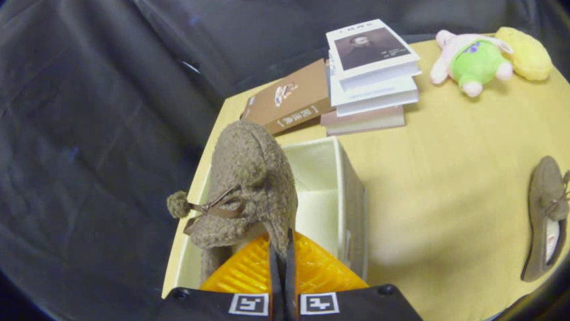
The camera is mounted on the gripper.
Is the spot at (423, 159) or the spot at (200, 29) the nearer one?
the spot at (423, 159)
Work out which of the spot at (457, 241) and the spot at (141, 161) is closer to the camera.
the spot at (457, 241)
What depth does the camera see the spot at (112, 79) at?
about 0.538 m
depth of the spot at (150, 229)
about 0.646 m
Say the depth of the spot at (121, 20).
about 0.492 m
